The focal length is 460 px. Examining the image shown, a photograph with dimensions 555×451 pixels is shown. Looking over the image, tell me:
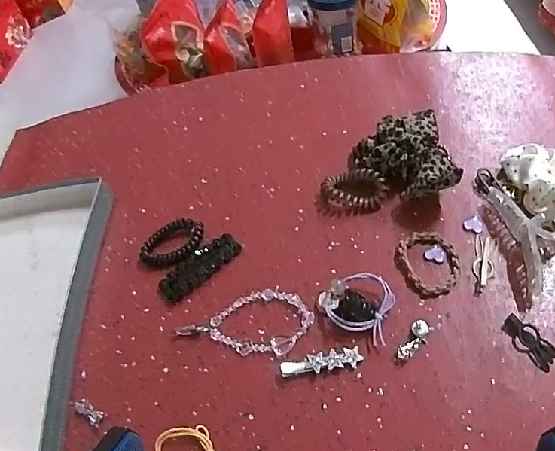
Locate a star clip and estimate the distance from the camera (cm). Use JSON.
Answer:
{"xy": [322, 364], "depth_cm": 33.5}

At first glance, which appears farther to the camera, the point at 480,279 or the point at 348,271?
the point at 348,271

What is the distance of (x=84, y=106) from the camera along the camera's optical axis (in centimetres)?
157.5

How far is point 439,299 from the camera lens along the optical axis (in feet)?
1.16

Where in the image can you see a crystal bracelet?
(260, 323)

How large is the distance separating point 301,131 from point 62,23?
224.4cm

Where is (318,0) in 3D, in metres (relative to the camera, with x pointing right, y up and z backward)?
(0.059, 0.398, -0.744)

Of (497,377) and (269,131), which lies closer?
(497,377)

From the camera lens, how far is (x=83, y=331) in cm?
40.3

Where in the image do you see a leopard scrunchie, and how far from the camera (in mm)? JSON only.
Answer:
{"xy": [407, 156], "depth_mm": 402}

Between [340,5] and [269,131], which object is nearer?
[269,131]

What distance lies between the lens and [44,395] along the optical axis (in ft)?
1.22

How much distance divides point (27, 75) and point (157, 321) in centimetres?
200.3

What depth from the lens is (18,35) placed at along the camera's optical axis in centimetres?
201.9

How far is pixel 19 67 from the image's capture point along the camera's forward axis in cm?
195.6

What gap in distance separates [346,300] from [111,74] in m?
1.62

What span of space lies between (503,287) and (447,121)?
0.651ft

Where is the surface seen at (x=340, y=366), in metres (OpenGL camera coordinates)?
(0.047, -0.105, -0.333)

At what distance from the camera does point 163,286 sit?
0.41 meters

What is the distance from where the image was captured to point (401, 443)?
0.977ft
